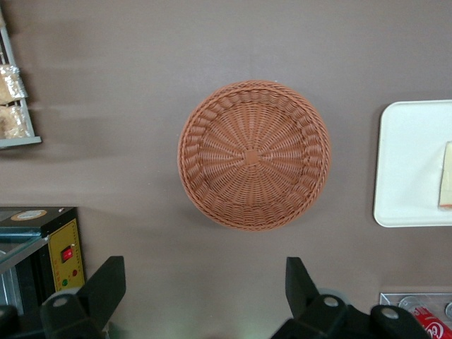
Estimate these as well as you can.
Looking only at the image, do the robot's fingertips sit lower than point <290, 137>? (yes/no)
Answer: Yes.
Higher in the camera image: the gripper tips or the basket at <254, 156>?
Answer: The basket at <254, 156>.
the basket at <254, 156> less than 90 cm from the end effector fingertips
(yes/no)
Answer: Yes.
